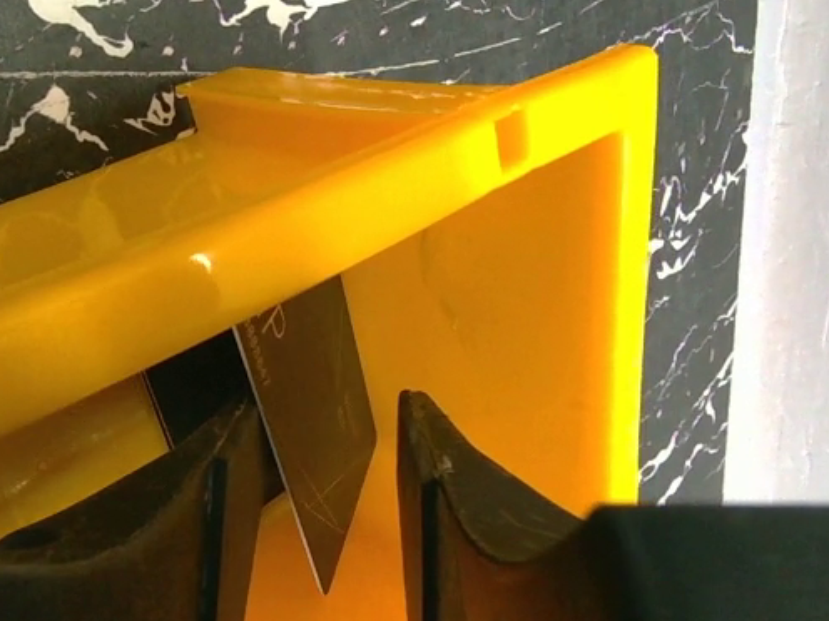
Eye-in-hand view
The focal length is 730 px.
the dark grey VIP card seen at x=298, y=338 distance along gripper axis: 1.5 centimeters.
